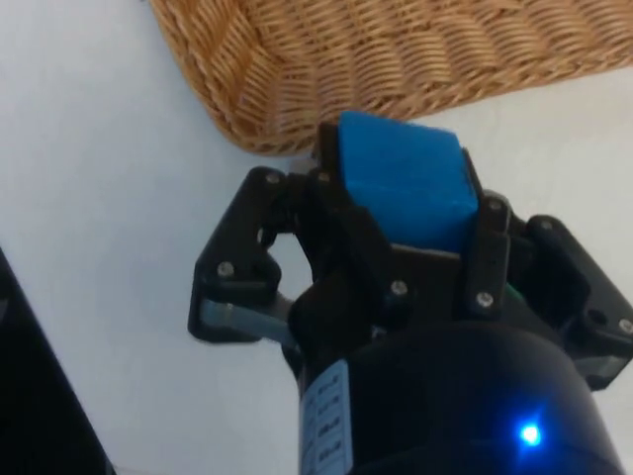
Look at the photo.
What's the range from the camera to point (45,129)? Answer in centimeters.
Estimated at 43 cm.
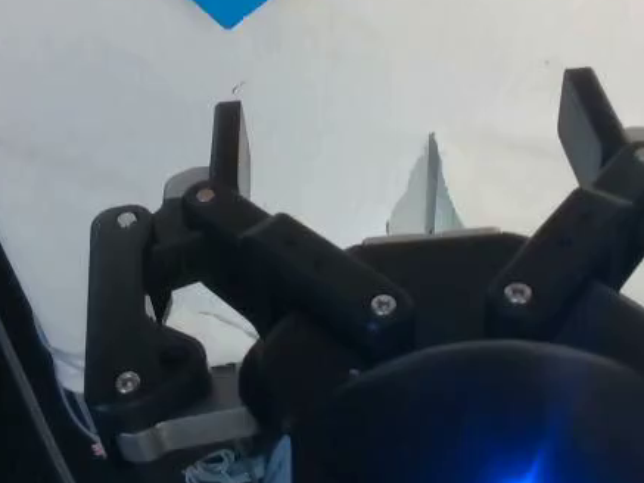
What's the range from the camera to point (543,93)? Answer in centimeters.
Estimated at 67 cm.
